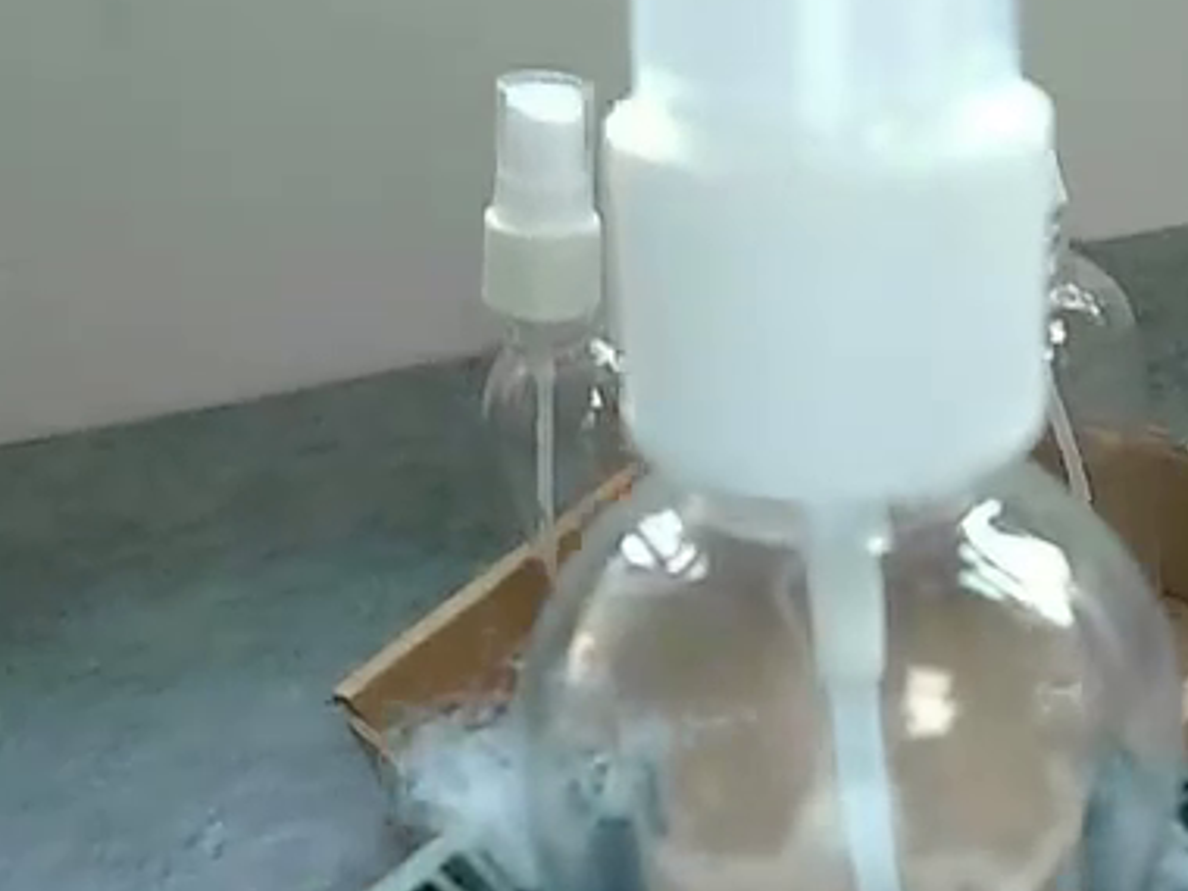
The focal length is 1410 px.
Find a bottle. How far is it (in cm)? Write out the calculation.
Position in the image: (554, 379)
Endpoints: (520, 72), (562, 511)
Span in pixels = sqrt((562 - 520)^2 + (511 - 72)^2) = 441 px
Real span ≈ 8.3 cm
Depth = focal length * real span / span in pixels = 1410 * 8.3 / 441 = 26.5 cm
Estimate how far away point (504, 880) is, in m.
0.096
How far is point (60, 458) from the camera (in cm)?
51.9
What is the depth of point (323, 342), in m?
0.499
